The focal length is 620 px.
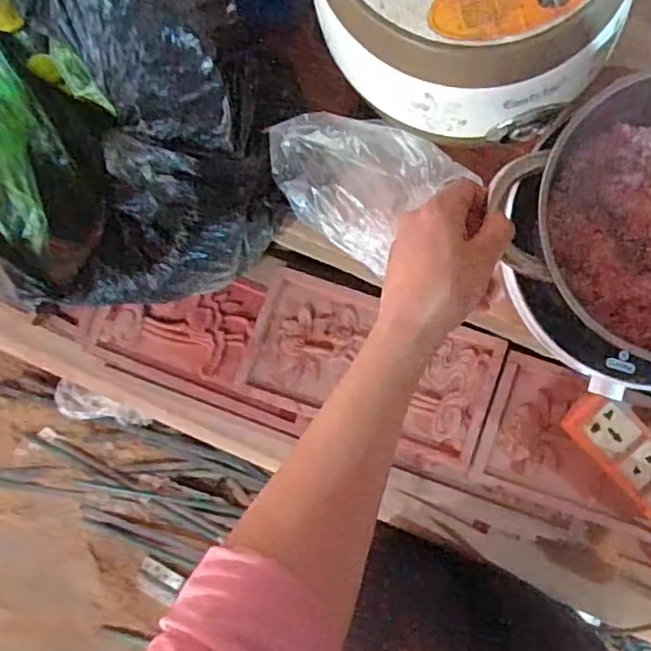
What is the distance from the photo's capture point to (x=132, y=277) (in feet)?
1.78

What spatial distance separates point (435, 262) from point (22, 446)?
143.0cm

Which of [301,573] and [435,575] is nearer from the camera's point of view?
[301,573]

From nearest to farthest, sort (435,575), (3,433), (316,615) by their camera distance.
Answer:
1. (316,615)
2. (435,575)
3. (3,433)

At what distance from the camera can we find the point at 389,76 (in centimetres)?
45.8

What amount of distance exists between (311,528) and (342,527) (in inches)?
0.72

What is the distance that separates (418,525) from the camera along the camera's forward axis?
0.81 meters

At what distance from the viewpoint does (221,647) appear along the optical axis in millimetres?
288

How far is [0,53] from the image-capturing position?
52.4cm

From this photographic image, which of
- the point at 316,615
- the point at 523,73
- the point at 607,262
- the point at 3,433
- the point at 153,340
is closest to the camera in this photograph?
the point at 316,615

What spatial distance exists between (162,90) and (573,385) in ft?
1.47

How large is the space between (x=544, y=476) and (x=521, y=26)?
0.41m

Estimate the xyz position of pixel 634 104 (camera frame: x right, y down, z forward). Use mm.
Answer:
(257, -184, 478)

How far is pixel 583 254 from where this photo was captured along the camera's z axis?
1.541ft

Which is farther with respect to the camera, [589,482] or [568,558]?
[568,558]

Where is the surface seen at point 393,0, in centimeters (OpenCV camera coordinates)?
(4.6, -21.3, 40.1)

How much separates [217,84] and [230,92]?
20 mm

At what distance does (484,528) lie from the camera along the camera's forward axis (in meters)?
0.73

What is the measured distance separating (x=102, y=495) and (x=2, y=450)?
274mm

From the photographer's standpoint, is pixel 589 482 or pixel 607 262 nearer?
pixel 607 262

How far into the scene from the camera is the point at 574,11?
380 millimetres

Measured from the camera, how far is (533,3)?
381 millimetres

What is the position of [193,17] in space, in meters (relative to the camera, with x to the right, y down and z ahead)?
(-0.093, -0.226, 0.475)
